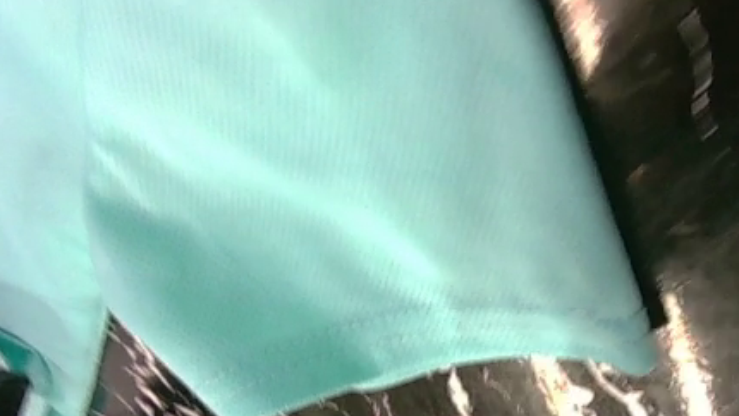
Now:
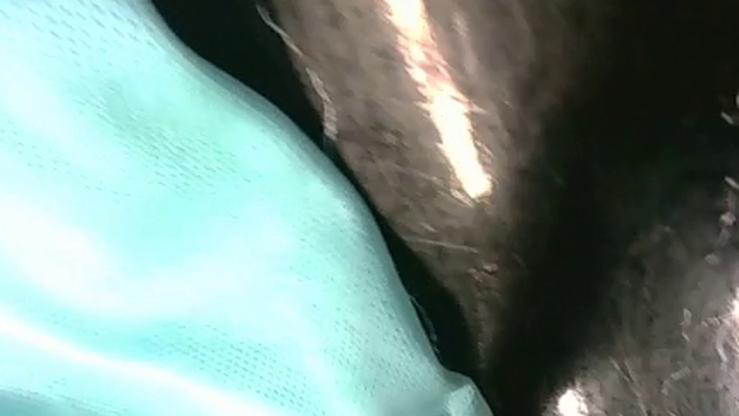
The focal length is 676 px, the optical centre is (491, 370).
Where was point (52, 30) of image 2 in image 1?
out of view
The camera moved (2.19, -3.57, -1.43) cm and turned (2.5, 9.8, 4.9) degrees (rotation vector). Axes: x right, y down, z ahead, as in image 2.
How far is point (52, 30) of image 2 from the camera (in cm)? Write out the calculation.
Match in image 1: out of view, so can't triangulate
Depth ≈ 9.0 cm
